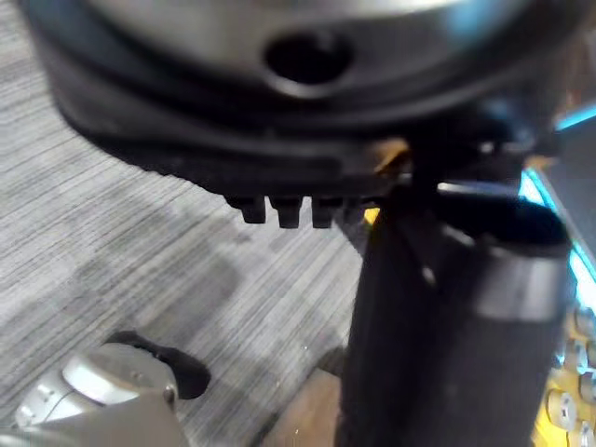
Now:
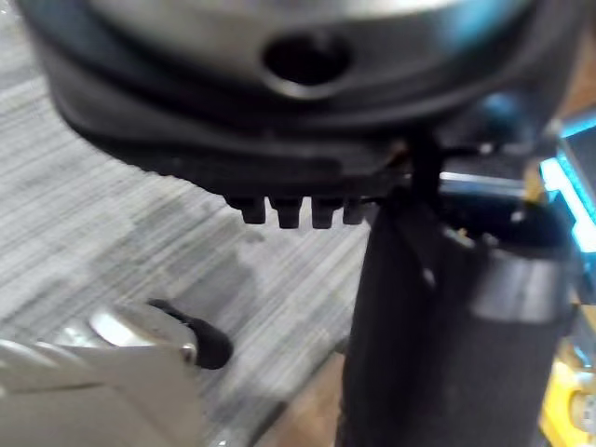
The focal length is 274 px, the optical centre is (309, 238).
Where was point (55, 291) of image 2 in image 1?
[11, 330]
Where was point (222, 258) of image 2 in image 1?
[195, 280]
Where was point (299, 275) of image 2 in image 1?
[277, 292]
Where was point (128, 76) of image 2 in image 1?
on the gripper
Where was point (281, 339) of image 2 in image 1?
[261, 360]
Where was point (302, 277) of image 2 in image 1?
[280, 294]
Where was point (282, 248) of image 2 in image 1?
[258, 265]
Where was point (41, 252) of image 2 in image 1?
out of view
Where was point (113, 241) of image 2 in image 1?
[72, 271]
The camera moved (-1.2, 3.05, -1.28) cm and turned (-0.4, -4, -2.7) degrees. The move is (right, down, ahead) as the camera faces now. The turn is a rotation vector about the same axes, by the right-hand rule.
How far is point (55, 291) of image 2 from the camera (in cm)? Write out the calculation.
Same point in image 1: (11, 330)
Lens distortion: too large to triangulate
Depth by eye ≈ 48.7 cm
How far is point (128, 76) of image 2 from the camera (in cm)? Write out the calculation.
Same point in image 1: it moves with the camera, so can't triangulate
Depth by eye ≈ 4.1 cm
